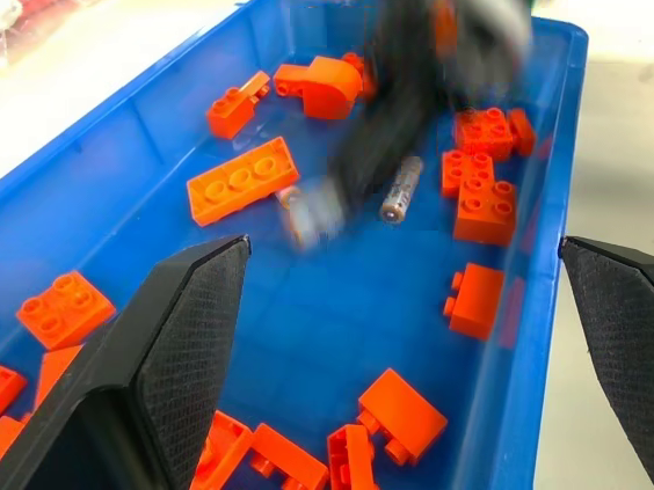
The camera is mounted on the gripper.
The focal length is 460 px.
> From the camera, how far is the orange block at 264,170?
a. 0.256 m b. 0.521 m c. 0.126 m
a.
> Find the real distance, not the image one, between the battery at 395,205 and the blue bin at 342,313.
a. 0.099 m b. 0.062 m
b.
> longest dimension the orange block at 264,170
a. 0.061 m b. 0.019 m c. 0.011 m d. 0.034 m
a.
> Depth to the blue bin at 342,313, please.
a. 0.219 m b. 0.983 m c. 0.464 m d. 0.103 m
a.
